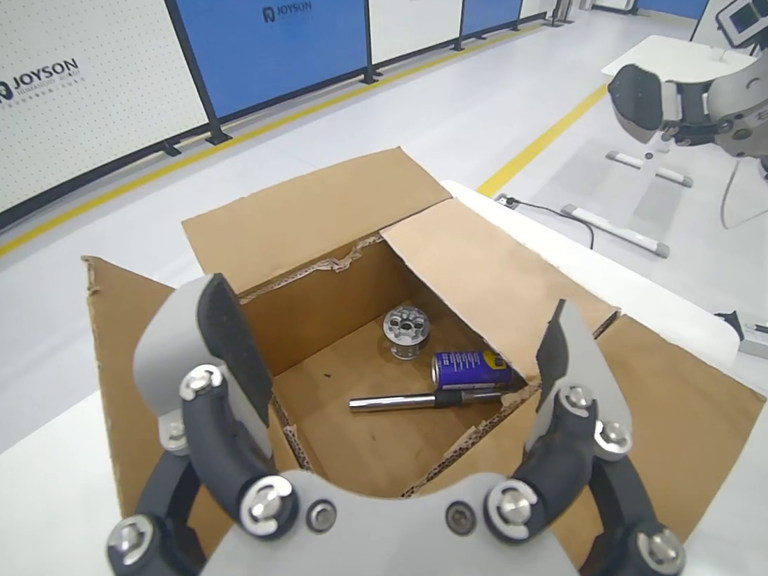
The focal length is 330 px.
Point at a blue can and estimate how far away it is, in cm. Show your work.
Location: (479, 368)
Edges: (472, 351), (473, 389)
Apparent span = √((473 - 472)² + (389 - 351)²) = 38 px
Actual span ≈ 4.4 cm
Distance from the camera = focal length · actual span / apparent span = 330 · 4.4 / 38 = 38.2 cm
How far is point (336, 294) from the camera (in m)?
0.40
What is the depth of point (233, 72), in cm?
207.7
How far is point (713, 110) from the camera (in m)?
0.21
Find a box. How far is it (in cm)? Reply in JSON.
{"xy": [317, 253], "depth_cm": 35.9}
